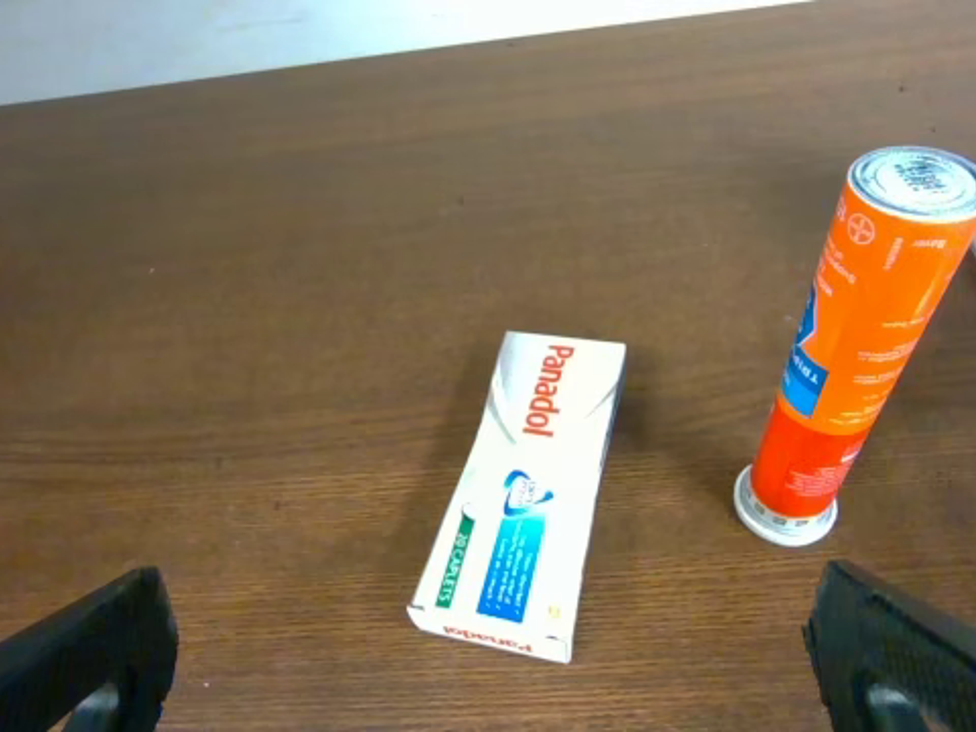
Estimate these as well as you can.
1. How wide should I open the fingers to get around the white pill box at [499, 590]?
Something like 4.6 cm.
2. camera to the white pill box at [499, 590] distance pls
The depth is 20.3 cm.
